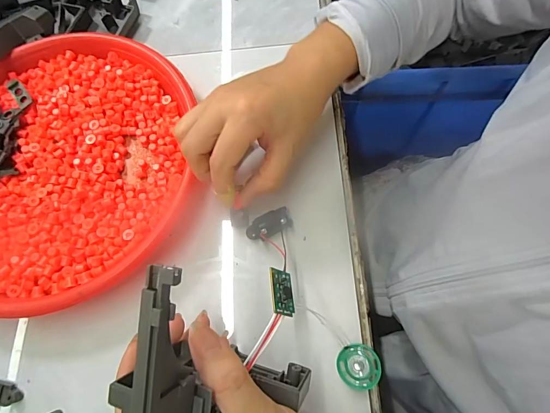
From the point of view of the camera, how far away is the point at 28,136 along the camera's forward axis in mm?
310

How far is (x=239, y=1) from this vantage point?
376 mm

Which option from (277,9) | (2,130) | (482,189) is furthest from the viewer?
(277,9)

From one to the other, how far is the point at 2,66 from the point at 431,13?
15.45 inches

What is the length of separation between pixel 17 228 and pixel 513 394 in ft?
1.188

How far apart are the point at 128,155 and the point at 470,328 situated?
29.4cm

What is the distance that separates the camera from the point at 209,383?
0.158 meters

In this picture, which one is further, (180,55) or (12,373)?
(180,55)

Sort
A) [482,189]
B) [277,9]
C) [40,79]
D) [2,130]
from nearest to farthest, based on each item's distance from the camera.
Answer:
[482,189], [2,130], [40,79], [277,9]

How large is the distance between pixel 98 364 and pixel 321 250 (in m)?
0.188

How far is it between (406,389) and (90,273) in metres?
0.299

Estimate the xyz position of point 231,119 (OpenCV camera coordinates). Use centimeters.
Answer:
(-2.8, -5.6, 22.5)

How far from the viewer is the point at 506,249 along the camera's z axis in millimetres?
198

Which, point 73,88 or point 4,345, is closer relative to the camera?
point 4,345

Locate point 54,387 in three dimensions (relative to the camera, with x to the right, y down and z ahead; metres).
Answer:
(-0.162, 0.132, 0.252)

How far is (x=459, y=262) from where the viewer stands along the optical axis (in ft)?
0.697

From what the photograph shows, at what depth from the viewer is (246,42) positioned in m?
0.357

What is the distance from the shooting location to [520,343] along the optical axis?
0.203m

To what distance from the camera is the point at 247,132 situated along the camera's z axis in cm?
22.5

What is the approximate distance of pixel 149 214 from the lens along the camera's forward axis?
28.1 cm

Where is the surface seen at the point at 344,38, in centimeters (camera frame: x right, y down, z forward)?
(5.1, -12.6, 26.8)

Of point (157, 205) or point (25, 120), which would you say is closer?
point (157, 205)

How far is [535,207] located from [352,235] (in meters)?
0.124
